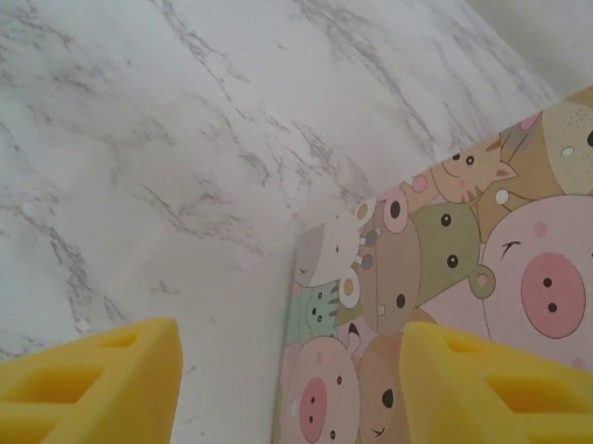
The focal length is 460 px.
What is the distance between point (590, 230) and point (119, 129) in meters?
0.232

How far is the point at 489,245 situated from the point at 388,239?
2.17 inches

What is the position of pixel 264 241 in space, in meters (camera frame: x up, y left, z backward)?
(-0.012, 0.020, -0.284)

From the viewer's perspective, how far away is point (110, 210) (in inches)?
9.48

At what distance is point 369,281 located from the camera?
215 mm

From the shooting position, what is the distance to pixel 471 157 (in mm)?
180

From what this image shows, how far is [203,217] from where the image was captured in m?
0.268

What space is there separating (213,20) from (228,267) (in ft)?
0.597

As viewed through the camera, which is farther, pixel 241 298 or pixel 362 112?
pixel 362 112

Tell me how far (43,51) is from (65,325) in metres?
0.153

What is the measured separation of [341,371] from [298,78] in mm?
223

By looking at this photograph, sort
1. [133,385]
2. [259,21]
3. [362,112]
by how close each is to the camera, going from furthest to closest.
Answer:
[362,112] > [259,21] > [133,385]

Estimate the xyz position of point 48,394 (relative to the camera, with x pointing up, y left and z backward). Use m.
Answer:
(-0.027, 0.040, -0.072)

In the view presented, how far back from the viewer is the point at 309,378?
234 millimetres

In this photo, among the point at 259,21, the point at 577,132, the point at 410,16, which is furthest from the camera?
the point at 410,16

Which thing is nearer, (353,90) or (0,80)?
(0,80)

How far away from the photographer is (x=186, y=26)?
0.307 meters

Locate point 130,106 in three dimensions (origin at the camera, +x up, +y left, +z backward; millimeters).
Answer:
(69, 99, -266)

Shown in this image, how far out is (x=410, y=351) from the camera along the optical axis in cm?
9.1

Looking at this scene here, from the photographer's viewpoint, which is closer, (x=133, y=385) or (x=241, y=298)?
(x=133, y=385)

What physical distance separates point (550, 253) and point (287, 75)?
24.9cm

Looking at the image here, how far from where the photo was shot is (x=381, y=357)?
0.642ft

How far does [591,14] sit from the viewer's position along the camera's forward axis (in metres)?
0.515
